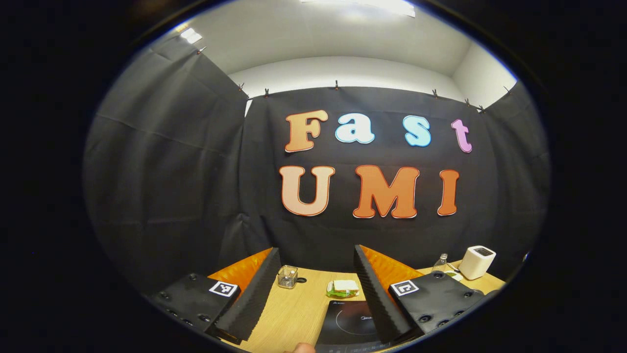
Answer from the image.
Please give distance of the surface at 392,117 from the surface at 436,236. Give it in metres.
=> 0.849m.
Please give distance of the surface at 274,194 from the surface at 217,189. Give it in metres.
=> 0.340m.
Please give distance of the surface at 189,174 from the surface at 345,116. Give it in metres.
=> 0.942m.
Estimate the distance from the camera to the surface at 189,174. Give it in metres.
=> 0.547m.
